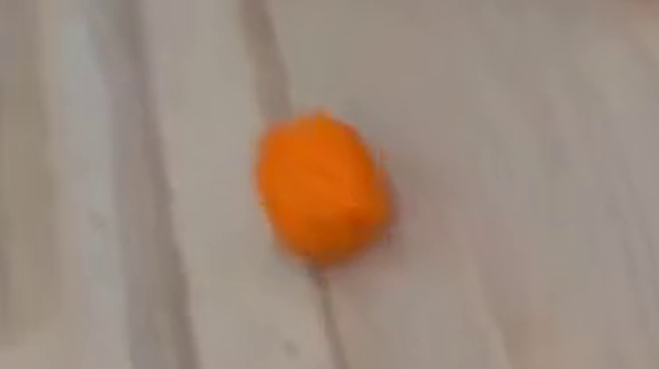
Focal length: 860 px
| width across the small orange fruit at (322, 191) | 0.034 metres |
